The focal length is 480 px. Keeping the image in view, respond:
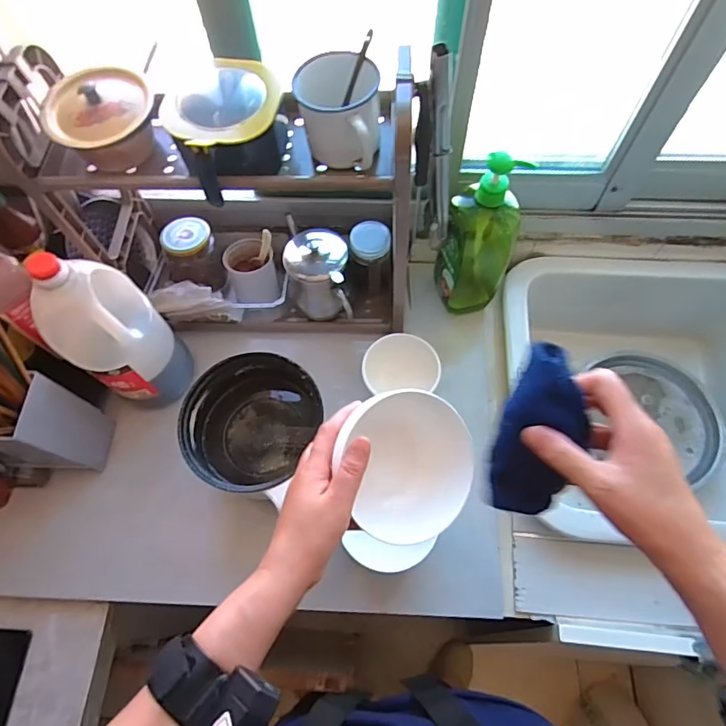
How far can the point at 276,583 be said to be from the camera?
13.35 inches

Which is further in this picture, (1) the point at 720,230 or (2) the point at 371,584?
(1) the point at 720,230

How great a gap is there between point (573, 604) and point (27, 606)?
716 millimetres

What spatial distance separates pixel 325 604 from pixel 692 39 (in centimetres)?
80.6

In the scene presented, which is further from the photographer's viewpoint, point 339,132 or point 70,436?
point 70,436

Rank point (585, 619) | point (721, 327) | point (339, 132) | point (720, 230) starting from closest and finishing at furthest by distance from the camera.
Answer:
1. point (339, 132)
2. point (585, 619)
3. point (720, 230)
4. point (721, 327)

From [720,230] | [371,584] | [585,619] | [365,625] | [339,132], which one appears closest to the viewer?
[339,132]

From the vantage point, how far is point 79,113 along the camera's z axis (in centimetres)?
47.7

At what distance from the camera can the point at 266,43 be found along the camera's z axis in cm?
67.2

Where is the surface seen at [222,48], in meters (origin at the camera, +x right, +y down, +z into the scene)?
(-0.159, -0.356, 0.541)

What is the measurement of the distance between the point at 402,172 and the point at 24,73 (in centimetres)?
38.7

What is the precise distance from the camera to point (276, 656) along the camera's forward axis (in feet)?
4.017

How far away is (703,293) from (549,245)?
0.358 metres

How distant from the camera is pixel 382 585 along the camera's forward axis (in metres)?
0.680

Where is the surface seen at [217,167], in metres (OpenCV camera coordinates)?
(-0.144, -0.194, 0.473)

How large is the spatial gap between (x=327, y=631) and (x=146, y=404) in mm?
891

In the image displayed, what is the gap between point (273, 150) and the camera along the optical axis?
0.501 meters

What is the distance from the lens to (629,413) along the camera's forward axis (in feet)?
1.039

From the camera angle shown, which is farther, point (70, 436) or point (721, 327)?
point (721, 327)

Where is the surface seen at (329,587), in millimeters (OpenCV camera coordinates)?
(-47, 319, 678)

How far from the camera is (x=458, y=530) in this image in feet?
2.245

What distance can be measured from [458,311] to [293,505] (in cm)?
51.0

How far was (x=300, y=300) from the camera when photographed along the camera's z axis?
29.57 inches
